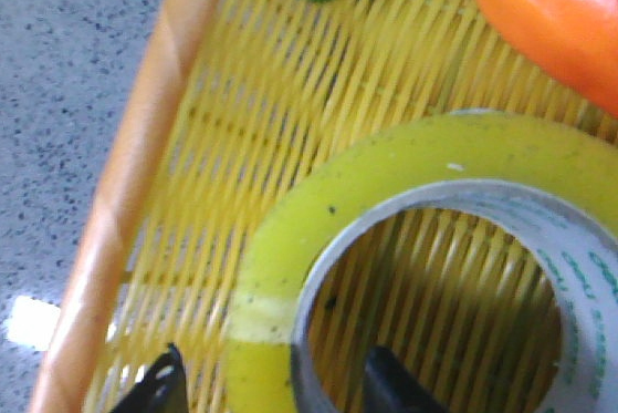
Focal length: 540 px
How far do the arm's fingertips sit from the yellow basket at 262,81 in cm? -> That's about 9.1 centimetres.
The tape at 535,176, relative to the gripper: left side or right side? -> For the tape at 535,176, it's right.
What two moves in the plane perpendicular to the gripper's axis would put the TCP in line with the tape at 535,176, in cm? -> It's 6.0 centimetres right and 4.2 centimetres up in the gripper's frame.
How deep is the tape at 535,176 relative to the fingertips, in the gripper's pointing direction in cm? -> It's 2.1 centimetres.
